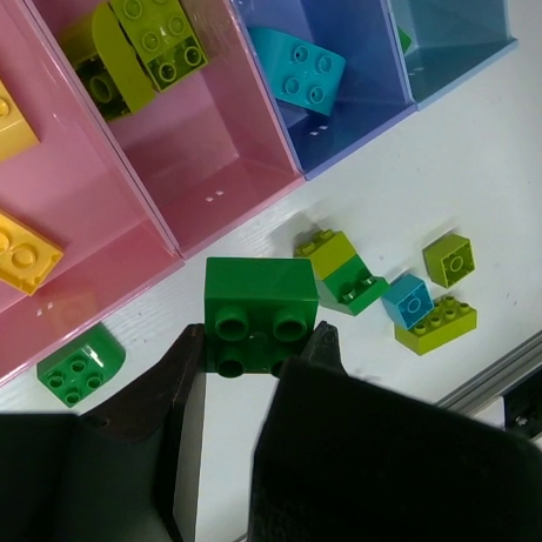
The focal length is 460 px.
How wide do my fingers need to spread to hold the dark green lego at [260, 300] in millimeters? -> 32 mm
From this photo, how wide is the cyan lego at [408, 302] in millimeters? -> 37 mm
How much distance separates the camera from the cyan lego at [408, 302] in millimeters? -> 375 mm
